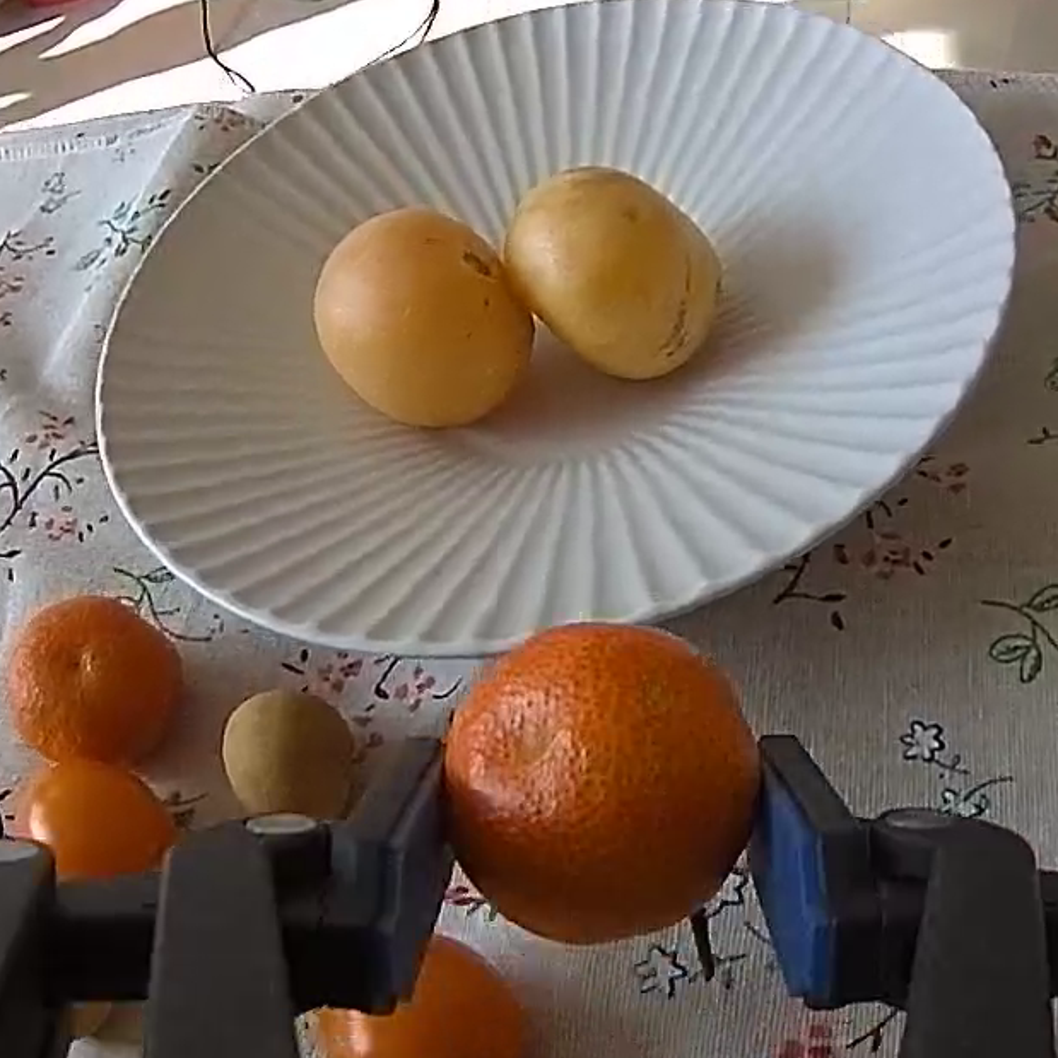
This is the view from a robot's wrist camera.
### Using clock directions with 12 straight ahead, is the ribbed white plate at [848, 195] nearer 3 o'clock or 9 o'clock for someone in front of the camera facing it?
9 o'clock

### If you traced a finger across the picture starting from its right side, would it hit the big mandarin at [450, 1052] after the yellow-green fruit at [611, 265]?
yes

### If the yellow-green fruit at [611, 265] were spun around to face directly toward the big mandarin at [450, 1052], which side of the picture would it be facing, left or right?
left

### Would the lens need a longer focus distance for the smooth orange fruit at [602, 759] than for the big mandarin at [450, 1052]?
no

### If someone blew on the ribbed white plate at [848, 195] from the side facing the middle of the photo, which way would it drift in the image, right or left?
right

